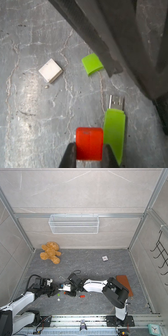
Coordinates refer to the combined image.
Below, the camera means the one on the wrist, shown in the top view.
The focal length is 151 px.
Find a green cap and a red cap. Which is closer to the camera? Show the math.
Green cap: pixel (93, 64), depth ≈ 15.0 cm
Red cap: pixel (90, 144), depth ≈ 9.1 cm
Depths: 9.1 < 15.0
Closer: red cap
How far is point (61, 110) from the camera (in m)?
0.145
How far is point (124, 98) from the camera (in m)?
0.148
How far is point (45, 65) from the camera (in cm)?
15.0
